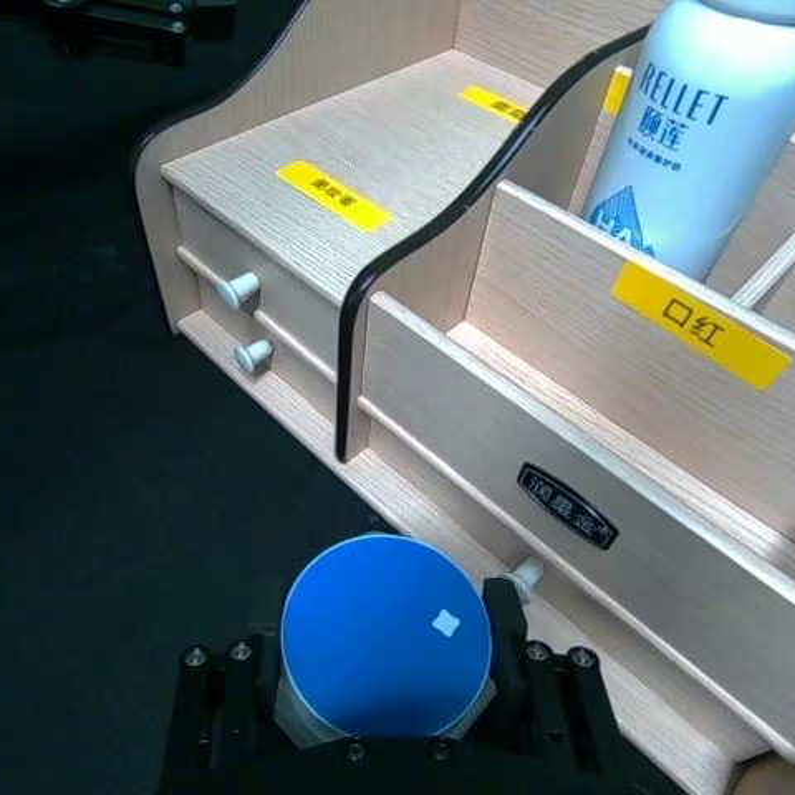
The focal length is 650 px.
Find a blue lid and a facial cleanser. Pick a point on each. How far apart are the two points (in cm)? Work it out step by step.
Blue lid: at (383, 633), depth: about 16.3 cm
Facial cleanser: at (714, 134), depth: about 16.0 cm
Difference in the image plane: about 14.9 cm
Depth difference = 16.3 - 16.0 = 0.3 cm
Total distance = sqrt(difference in the image plane^2 + depth difference^2) = sqrt(14.9^2 + 0.3^2) = 14.9 cm
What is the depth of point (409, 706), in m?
0.159
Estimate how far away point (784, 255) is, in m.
0.197
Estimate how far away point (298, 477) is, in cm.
25.5
